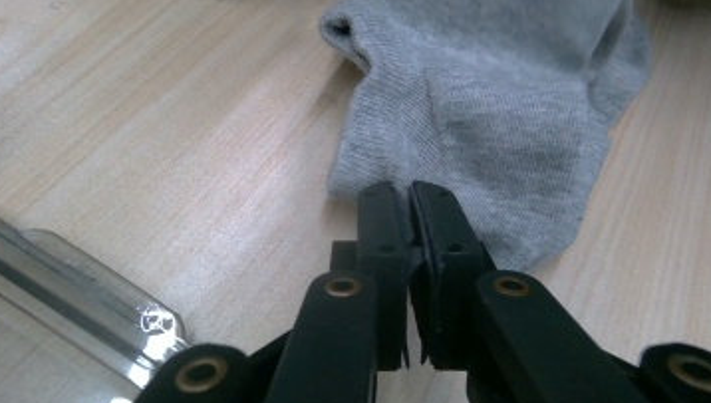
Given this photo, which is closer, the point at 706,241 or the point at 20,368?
the point at 20,368

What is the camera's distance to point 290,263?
0.109m

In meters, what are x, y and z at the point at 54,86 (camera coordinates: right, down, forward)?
(-0.081, -0.031, 0.115)

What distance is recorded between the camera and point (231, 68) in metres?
0.129

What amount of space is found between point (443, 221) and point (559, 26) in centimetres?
9.8

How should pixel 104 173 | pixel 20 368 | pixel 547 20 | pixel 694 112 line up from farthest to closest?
pixel 694 112 > pixel 547 20 > pixel 104 173 > pixel 20 368

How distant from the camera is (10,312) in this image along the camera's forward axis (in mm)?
90

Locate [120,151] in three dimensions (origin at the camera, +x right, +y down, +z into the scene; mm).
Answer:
(-61, -13, 111)

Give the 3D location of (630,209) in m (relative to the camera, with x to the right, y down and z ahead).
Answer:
(0.091, 0.003, 0.140)

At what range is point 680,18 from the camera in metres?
0.196

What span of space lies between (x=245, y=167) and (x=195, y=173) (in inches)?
0.50

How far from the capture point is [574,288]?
0.123 m

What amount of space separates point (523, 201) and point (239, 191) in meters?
0.075

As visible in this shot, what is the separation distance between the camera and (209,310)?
0.328 feet

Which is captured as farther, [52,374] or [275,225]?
[275,225]

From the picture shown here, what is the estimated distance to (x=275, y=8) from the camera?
143 mm

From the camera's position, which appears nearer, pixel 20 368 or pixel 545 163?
pixel 20 368

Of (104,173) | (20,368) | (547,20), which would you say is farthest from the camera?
(547,20)

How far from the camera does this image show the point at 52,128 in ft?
0.361

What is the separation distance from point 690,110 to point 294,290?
173 mm

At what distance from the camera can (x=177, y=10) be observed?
0.134 metres

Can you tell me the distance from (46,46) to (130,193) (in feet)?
0.173

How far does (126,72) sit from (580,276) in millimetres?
144
